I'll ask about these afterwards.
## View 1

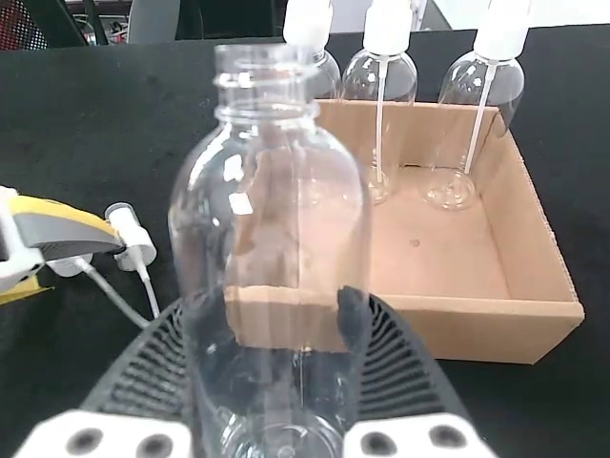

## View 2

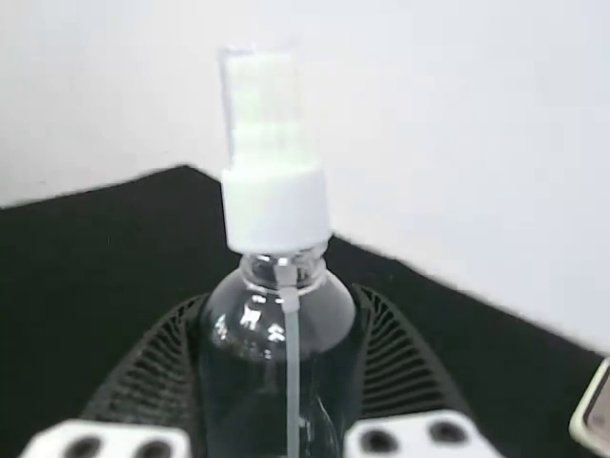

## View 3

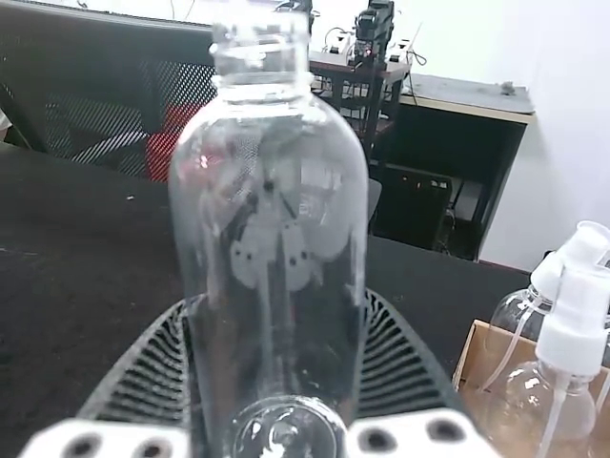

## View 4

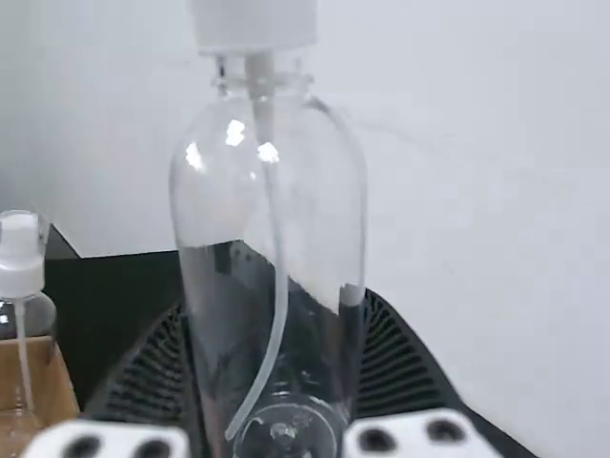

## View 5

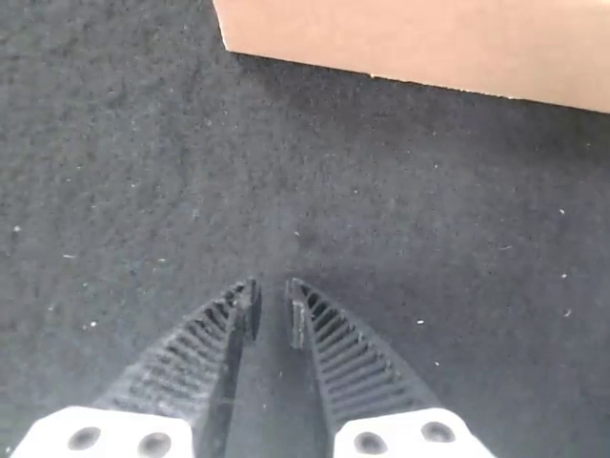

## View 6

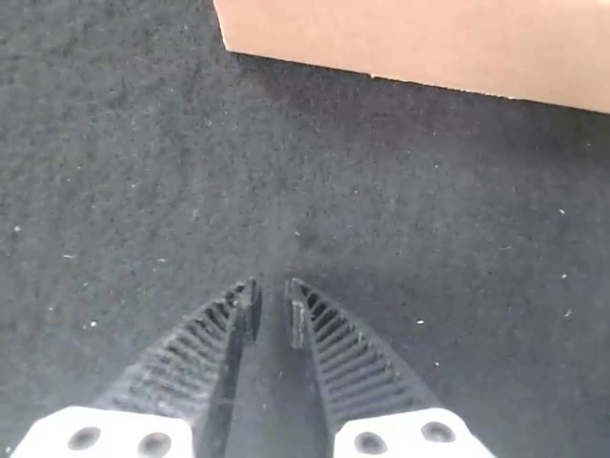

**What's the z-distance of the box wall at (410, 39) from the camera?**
12.8 centimetres

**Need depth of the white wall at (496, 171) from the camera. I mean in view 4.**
40.3 centimetres

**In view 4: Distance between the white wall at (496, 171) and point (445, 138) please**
5.7 centimetres

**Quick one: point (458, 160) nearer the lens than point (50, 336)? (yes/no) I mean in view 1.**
No

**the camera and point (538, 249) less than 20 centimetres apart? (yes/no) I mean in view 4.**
No

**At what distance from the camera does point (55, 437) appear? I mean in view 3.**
7.3 centimetres

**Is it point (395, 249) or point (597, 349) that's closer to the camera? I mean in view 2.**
Point (597, 349)

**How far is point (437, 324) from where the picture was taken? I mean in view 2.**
31.2 centimetres

